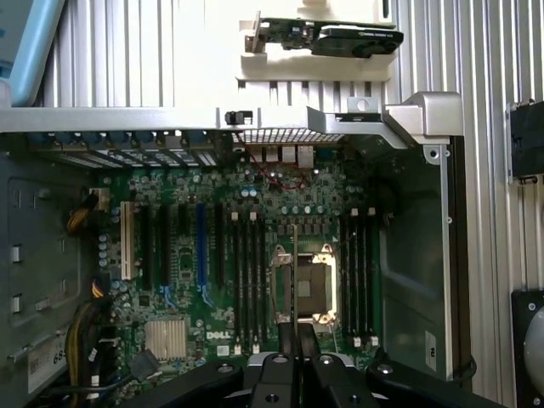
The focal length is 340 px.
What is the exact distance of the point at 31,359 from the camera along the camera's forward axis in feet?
0.89

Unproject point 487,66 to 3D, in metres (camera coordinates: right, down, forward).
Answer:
(0.284, -0.185, 0.434)

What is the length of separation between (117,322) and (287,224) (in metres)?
0.22

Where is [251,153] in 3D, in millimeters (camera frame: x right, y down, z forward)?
(-23, -61, 377)

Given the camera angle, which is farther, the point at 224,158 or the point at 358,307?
the point at 358,307

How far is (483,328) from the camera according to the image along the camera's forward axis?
42.7 centimetres

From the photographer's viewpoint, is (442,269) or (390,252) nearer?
(442,269)

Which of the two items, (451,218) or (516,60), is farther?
(516,60)

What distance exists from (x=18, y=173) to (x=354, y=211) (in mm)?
317

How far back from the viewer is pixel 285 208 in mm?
385

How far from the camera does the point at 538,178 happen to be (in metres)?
0.43

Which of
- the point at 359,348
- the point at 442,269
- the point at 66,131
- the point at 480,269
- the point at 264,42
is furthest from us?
the point at 480,269

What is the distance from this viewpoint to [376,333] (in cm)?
39.1

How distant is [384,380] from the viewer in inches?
3.72

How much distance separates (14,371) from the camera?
252mm

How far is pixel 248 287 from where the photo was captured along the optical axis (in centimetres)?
38.6

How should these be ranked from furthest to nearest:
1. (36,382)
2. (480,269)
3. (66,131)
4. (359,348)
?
(480,269) → (359,348) → (36,382) → (66,131)

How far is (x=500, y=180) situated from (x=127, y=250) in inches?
18.41

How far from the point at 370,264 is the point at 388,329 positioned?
75 millimetres

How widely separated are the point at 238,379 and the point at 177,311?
0.31 m

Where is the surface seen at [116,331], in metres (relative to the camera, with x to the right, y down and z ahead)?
(-0.175, 0.140, 0.376)

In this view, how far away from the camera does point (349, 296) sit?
0.39 meters

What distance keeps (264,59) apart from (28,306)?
1.095 ft
